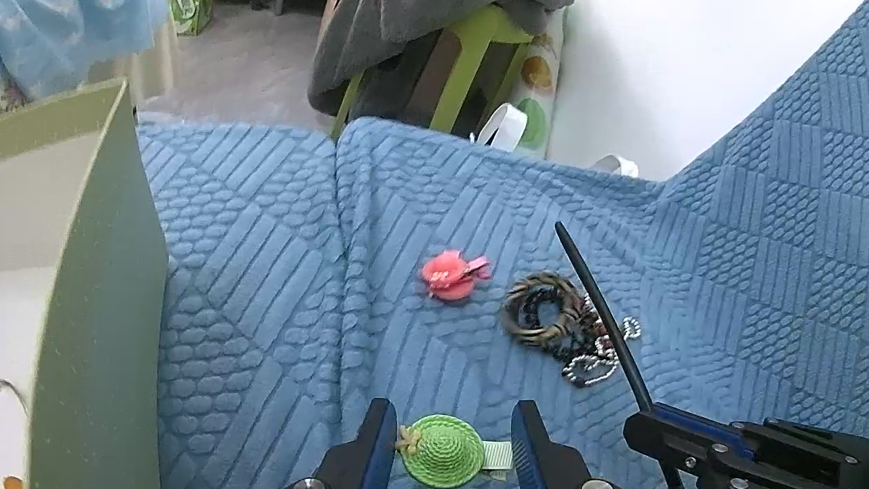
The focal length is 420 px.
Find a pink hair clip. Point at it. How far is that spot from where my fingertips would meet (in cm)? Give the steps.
Where the fingertips would meet: pixel (451, 410), depth ≈ 13.1 cm
Pink hair clip: pixel (452, 273), depth ≈ 23.0 cm
Forward = object depth - fingertip depth = 23.0 - 13.1 = 9.9 cm
Right of the fingertips ≈ 0.0 cm
Down from the fingertips ≈ -5.0 cm
Total distance = √(forward² + right² + down²) = √(9.9² + 0.0² + (-5.0)²) = 11.1 cm
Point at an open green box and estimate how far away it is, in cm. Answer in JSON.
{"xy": [96, 336], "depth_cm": 8.7}
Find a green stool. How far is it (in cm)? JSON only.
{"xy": [461, 74], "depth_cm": 64.0}
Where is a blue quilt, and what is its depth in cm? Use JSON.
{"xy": [766, 226], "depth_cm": 32.0}
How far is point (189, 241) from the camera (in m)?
0.199
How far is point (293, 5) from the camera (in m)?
1.170
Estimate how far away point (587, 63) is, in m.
0.706
